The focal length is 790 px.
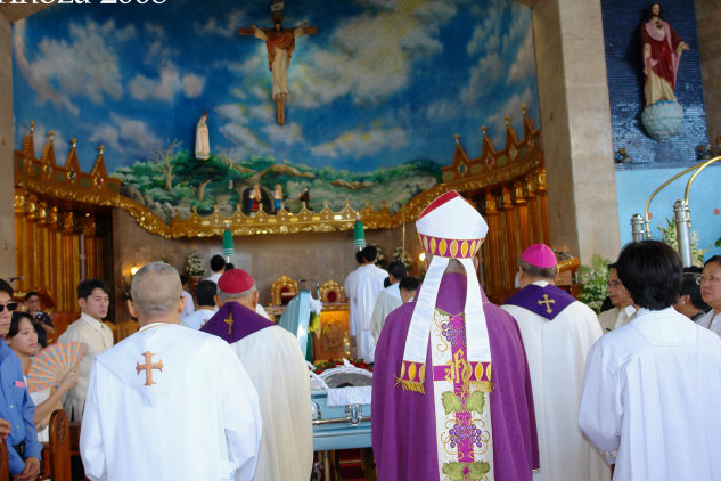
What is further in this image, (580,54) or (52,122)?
(52,122)

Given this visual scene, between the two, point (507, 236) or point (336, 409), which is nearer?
point (336, 409)

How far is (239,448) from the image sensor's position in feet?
10.0

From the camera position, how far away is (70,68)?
14065 millimetres

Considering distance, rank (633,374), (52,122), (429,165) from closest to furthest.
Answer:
(633,374), (52,122), (429,165)

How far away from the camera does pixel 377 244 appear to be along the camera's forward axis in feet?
53.7

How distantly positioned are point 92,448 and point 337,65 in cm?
1453

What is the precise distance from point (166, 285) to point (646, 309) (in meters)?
1.79

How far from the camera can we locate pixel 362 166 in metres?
16.9

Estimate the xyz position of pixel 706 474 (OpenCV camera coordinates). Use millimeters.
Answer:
(1288, 871, 2970)

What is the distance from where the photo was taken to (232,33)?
16.5 meters

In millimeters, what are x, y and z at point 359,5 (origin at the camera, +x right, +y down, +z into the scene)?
(-24, -4849, 16224)

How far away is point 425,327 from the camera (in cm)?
330

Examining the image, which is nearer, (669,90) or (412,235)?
(669,90)

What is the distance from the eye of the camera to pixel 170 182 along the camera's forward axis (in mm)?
15992

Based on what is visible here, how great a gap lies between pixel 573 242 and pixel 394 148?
6550 millimetres

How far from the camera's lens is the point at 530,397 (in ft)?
11.3

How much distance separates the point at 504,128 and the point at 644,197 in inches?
141

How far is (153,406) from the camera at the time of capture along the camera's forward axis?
2.95m

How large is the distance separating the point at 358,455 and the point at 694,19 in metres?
8.52

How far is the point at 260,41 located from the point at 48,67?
480 cm

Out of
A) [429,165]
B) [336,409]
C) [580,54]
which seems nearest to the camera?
[336,409]

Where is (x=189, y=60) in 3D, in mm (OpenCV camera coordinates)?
(-3570, -3748, 16403)
